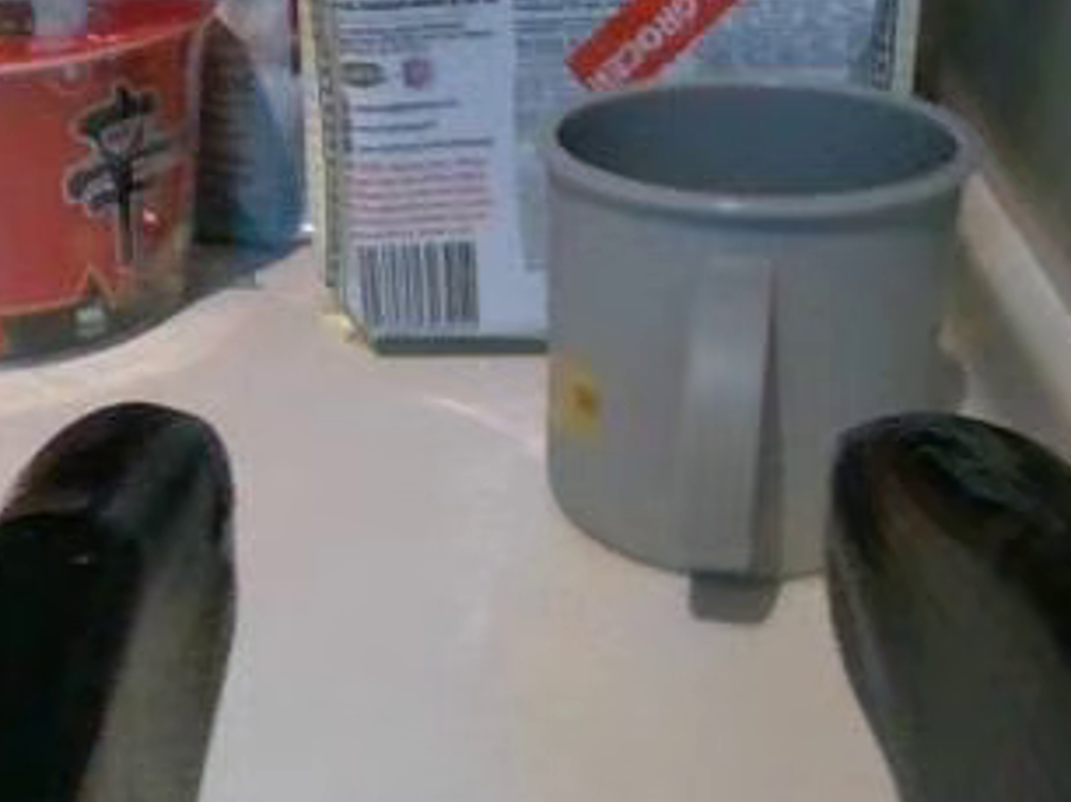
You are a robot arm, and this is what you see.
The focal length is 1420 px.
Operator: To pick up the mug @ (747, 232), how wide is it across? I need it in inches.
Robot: 2.8 in
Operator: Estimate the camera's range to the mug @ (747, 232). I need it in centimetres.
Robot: 23.9 cm
